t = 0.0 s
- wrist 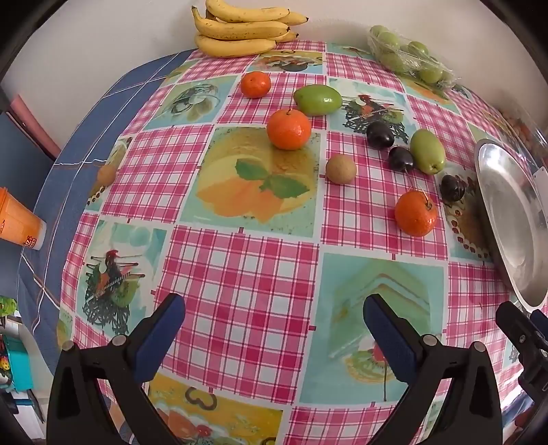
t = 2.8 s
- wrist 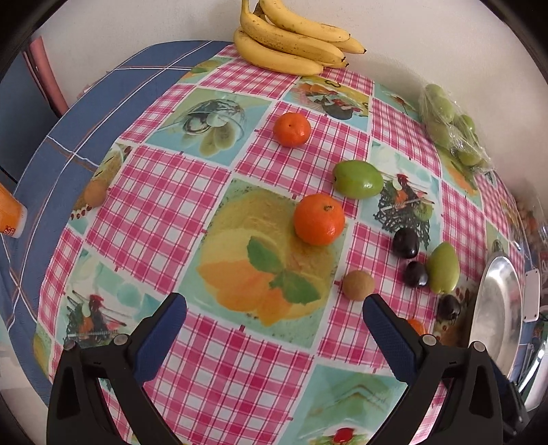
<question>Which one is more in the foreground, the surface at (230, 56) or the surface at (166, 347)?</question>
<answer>The surface at (166, 347).</answer>
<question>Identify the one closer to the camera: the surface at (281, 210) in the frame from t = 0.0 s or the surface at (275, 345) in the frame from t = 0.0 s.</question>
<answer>The surface at (275, 345) in the frame from t = 0.0 s.</answer>
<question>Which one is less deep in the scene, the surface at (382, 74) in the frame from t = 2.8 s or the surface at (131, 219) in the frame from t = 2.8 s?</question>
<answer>The surface at (131, 219) in the frame from t = 2.8 s.</answer>
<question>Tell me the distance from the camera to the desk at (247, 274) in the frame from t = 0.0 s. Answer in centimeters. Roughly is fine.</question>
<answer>15 centimeters.</answer>
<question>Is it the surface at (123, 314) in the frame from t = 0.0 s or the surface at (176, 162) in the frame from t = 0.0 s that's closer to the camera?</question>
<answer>The surface at (123, 314) in the frame from t = 0.0 s.</answer>
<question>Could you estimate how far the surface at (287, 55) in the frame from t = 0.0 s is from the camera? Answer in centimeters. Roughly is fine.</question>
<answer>27 centimeters.</answer>
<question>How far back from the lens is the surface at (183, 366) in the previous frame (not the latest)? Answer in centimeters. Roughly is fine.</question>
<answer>13 centimeters.</answer>
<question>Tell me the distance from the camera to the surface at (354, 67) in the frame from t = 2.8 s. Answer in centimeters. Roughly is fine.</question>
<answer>29 centimeters.</answer>
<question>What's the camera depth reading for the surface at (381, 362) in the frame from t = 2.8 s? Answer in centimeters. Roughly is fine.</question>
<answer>15 centimeters.</answer>
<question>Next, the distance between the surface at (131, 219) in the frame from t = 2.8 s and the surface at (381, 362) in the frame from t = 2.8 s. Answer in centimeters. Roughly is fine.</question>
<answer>27 centimeters.</answer>
